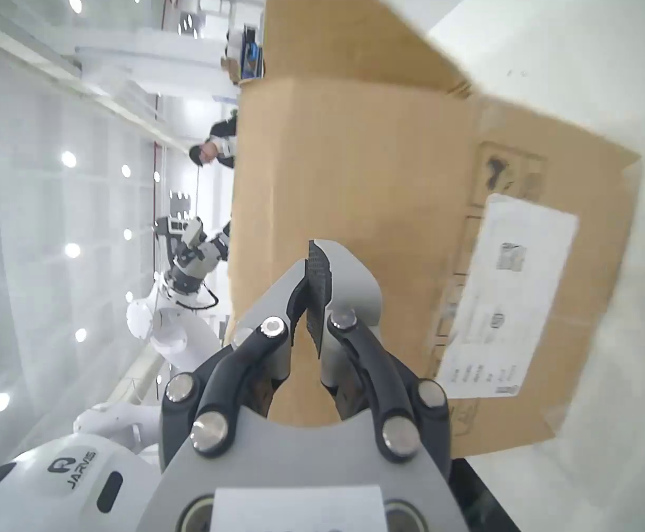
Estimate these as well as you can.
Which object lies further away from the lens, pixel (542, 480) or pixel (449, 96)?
pixel (542, 480)

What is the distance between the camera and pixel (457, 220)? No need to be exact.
140 mm

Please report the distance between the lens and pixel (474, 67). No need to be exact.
303 mm

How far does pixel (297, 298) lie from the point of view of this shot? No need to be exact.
103 mm

